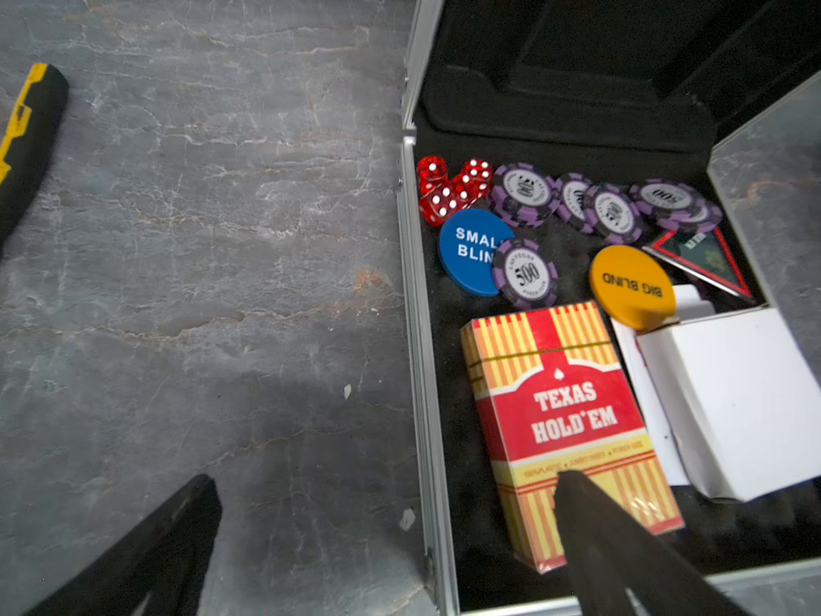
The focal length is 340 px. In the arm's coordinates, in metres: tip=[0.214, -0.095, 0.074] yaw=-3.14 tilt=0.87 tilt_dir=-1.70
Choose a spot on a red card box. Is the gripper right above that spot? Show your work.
Red card box: at (565, 427)
Going straight down, the gripper lands at: (361, 477)
Error right in the image ≈ 0.081 m
Error up in the image ≈ 0.019 m
Image right, in the arm's axes = (cos(yaw), sin(yaw)) = (cos(-3.14), sin(-3.14)) = (-1.000, -0.002)
Image up, in the arm's axes = (-sin(yaw), cos(yaw)) = (0.002, -1.000)
Move = error right · image right + error up · image up = 0.081 · (-1.000, -0.002) + 0.019 · (0.002, -1.000) = (-0.081, -0.019) m
New position = tip + move = (0.214, -0.095) + (-0.081, -0.019) = (0.133, -0.114) m
Length of the move = √((-0.081)² + (-0.019)²) = 0.083 m
Lined up (within 0.02 m)? 0.083 ≥ 0.02, so no
